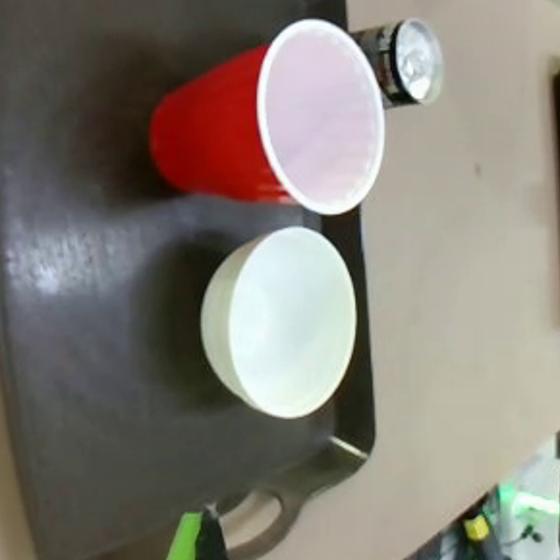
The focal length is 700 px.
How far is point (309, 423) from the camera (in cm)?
52.3
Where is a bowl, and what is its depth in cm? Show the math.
Location: (280, 321)
Edges: (278, 230), (278, 416)
Size in the image = 416 - 230 = 186 px
Actual size ≈ 11.1 cm
Distance = focal length · actual size / size in the image = 700 · 11.1 / 186 = 41.8 cm
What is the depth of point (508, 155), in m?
0.813
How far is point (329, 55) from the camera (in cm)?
37.4
